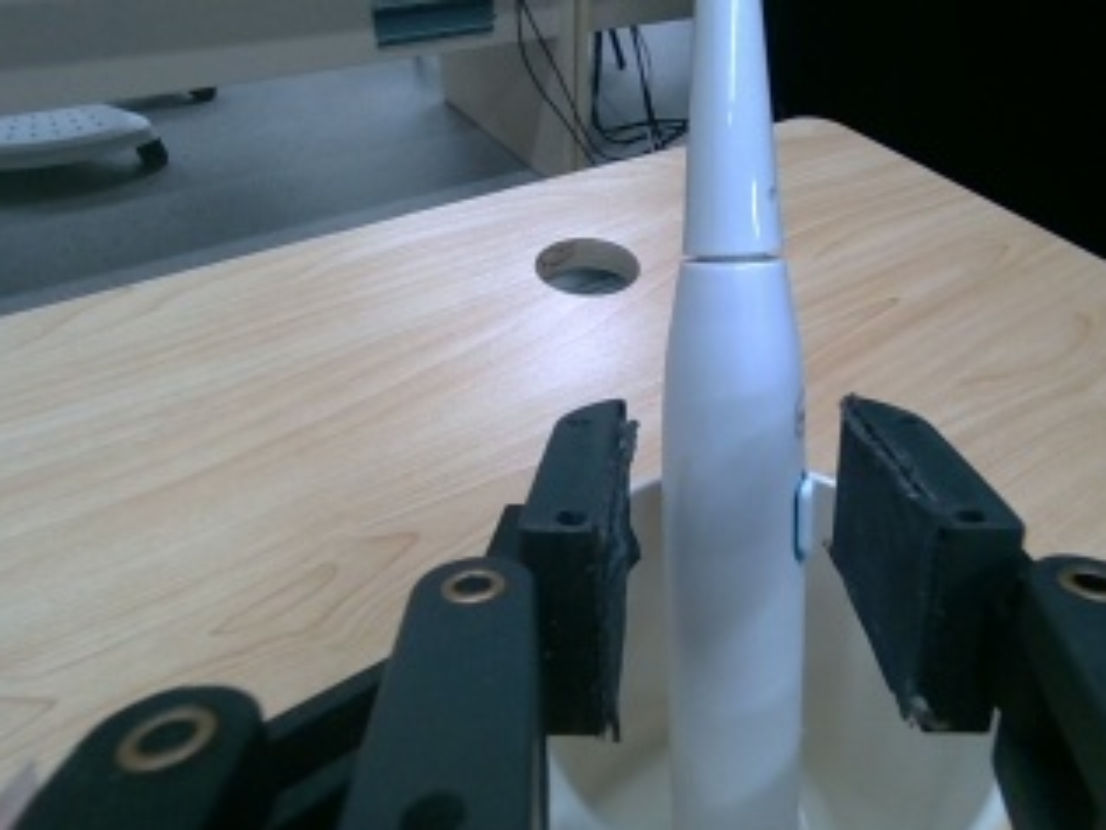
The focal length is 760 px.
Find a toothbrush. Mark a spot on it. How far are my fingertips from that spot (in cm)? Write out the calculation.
Where the fingertips would meet: at (719, 471), depth ≈ 11.4 cm
Toothbrush: at (729, 527), depth ≈ 9.8 cm
Forward = object depth - fingertip depth = 9.8 - 11.4 = -1.6 cm
Right of the fingertips ≈ 0.0 cm
Down from the fingertips ≈ 0.6 cm
Total distance = sqrt(forward^2 + right^2 + down^2) = sqrt((-1.6)^2 + 0.0^2 + 0.6^2) = 1.7 cm
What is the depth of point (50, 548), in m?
0.23
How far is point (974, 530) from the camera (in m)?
0.07
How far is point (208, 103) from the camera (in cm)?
182.2
